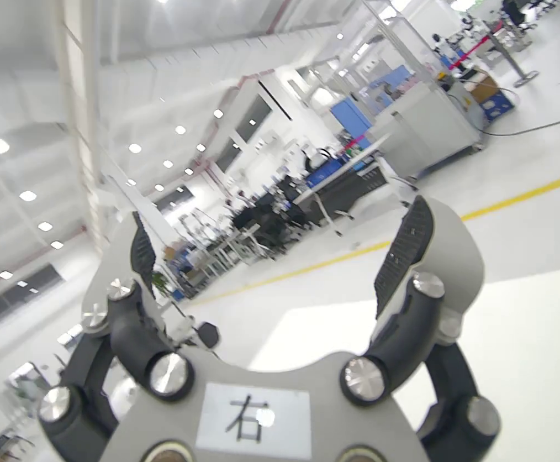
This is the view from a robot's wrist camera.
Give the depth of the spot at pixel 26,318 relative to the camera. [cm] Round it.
Estimated at 482 cm.
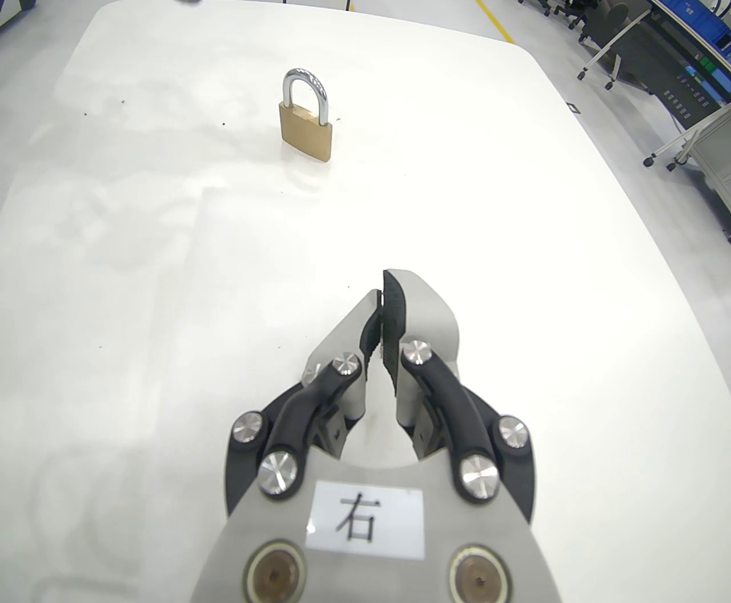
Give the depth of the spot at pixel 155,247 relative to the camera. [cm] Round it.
Estimated at 18 cm.
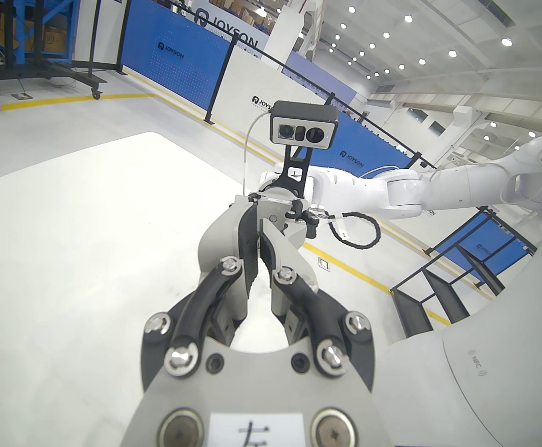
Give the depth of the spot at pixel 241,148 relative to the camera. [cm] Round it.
Estimated at 301 cm.
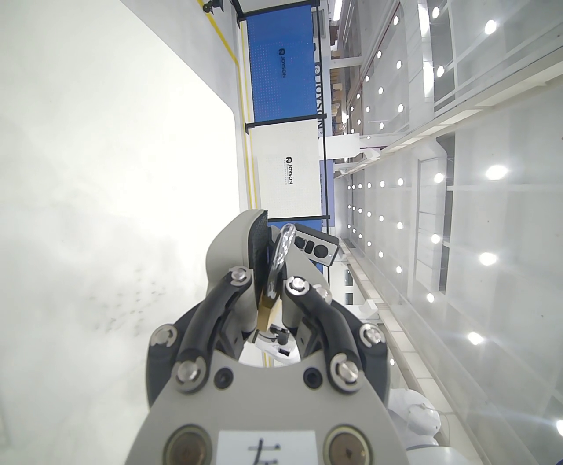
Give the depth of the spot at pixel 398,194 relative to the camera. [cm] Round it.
Estimated at 682 cm.
